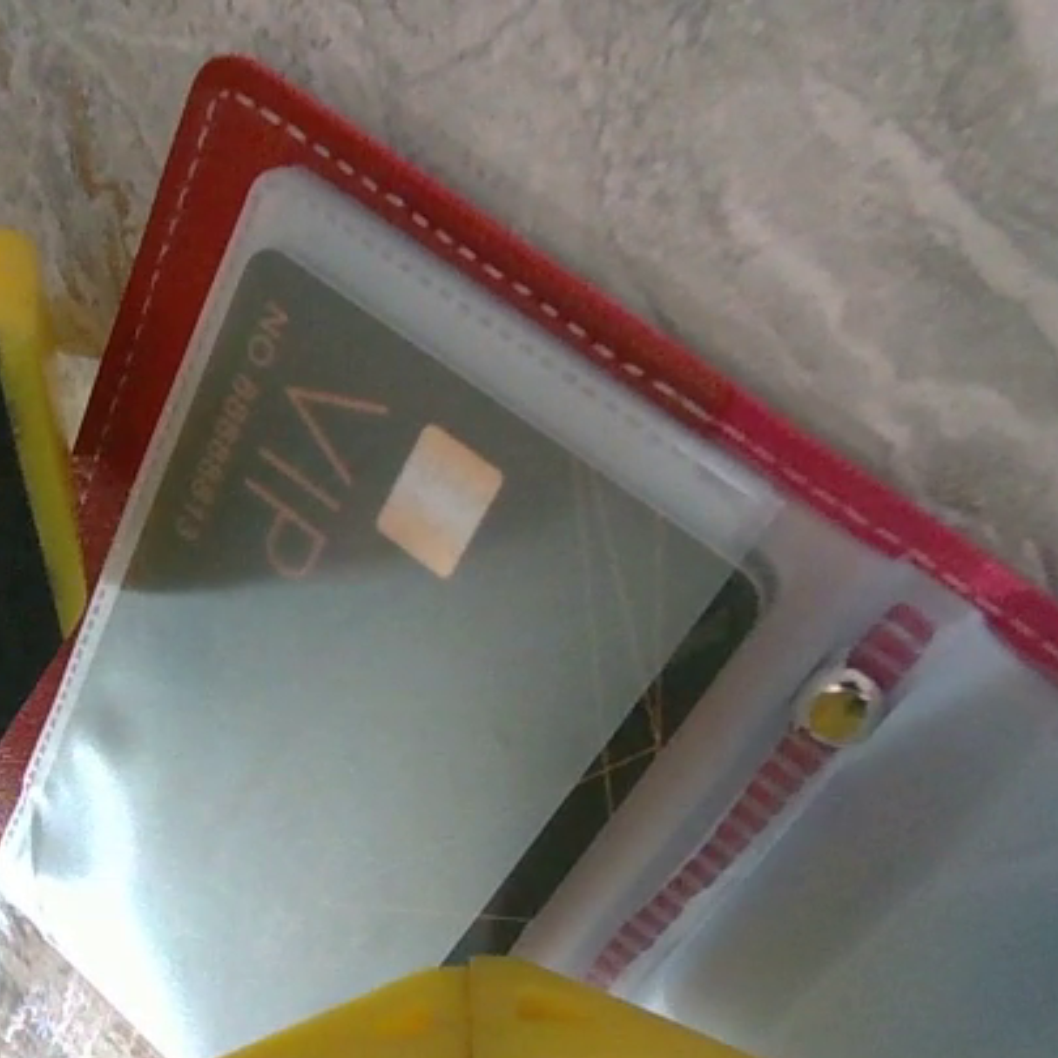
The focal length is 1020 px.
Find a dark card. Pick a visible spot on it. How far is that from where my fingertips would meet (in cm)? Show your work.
Where the fingertips would meet: pixel (469, 1014), depth ≈ 9.3 cm
Dark card: pixel (380, 680), depth ≈ 10.3 cm
Forward = object depth − fingertip depth = 10.3 − 9.3 = 1.0 cm
Right of the fingertips ≈ -0.9 cm
Down from the fingertips ≈ -3.0 cm
Distance = √(forward² + right² + down²) = √(1.0² + (-0.9)² + (-3.0)²) = 3.3 cm
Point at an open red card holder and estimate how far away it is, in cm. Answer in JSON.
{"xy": [233, 118], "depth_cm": 9.9}
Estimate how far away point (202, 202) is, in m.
0.103
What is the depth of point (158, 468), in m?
0.111
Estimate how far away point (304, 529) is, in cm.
10.3
